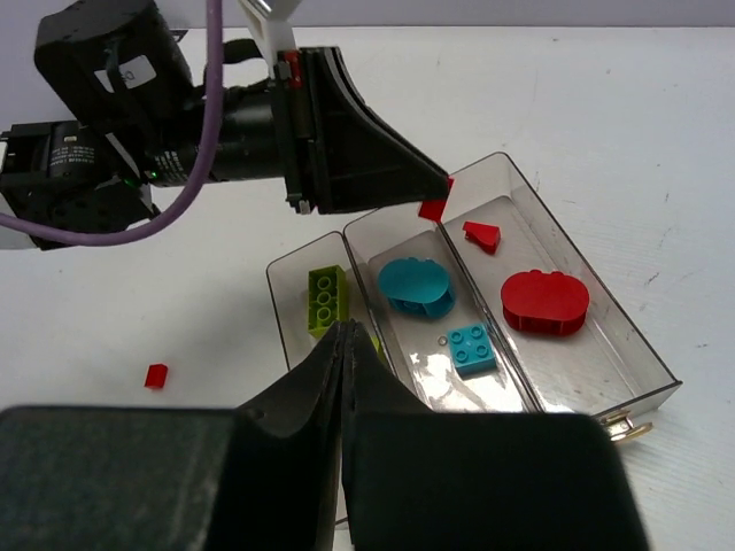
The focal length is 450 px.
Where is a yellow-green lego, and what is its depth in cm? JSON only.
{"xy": [327, 281], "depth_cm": 43.5}
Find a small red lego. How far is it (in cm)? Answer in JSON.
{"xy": [484, 234], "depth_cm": 40.4}
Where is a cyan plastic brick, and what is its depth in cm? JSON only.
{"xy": [473, 356], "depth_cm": 35.0}
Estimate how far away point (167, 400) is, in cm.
45.7
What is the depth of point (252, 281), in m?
0.49
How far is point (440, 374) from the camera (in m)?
0.38
